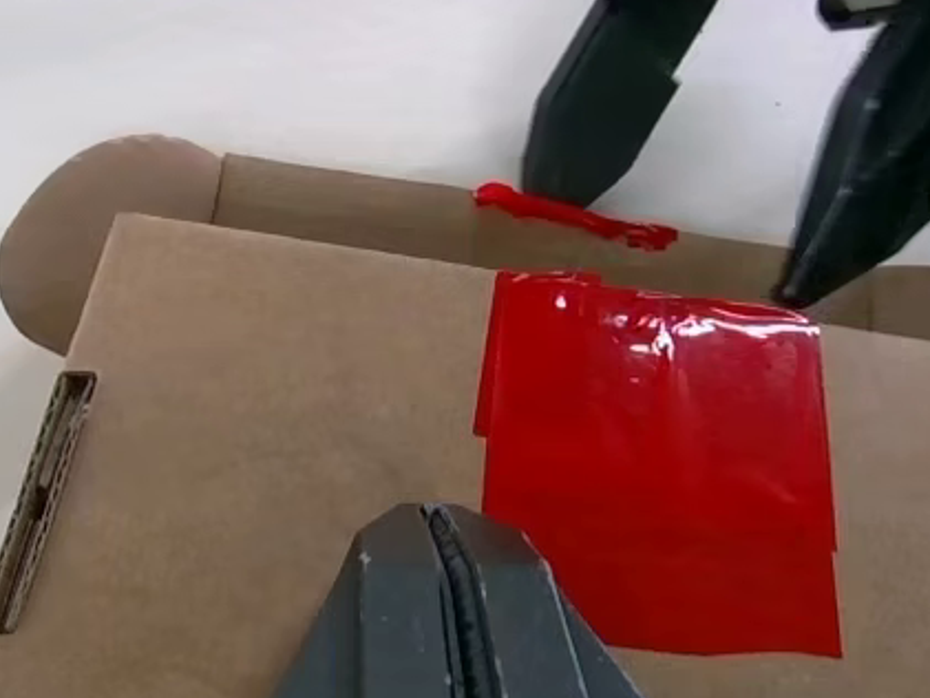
Ignore everything else; how wide is the red tape near [652, 425] (millimetres)?
Answer:
about 42 mm
i need the depth for the red tape near [652, 425]
Use millimetres.
Answer:
about 106 mm
